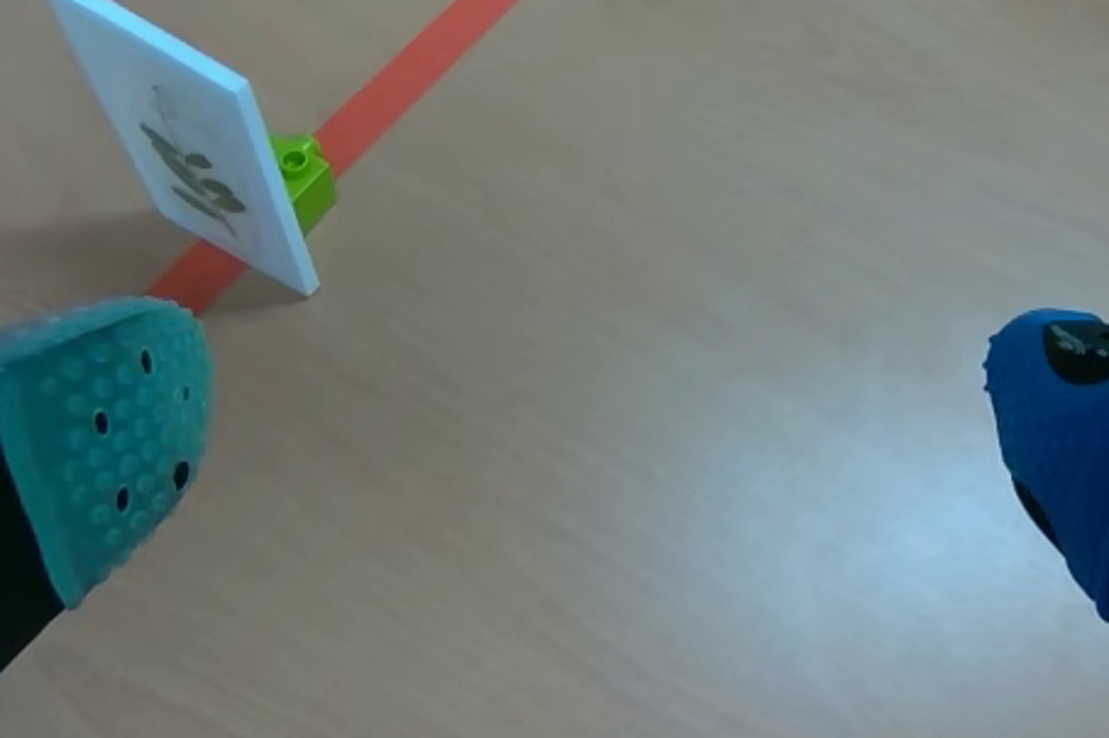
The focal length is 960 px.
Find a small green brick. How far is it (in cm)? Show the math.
Position in the image: (309, 177)
Edges: (293, 138), (321, 216)
Apparent span = sqrt((321 - 293)^2 + (216 - 138)^2) = 83 px
True span: about 2.8 cm
Distance from the camera = focal length * true span / apparent span = 960 * 2.8 / 83 = 32.4 cm
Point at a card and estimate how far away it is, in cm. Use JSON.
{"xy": [189, 123], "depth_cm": 26.3}
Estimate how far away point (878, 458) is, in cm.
32.3
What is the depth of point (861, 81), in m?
0.400
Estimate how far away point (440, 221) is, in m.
0.344
